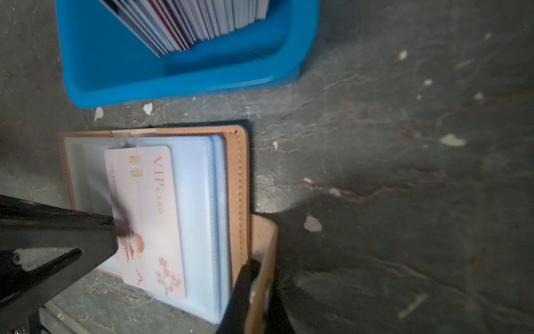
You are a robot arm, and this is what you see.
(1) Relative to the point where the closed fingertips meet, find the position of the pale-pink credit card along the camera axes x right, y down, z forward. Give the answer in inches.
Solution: -2.7, -2.0, 0.5
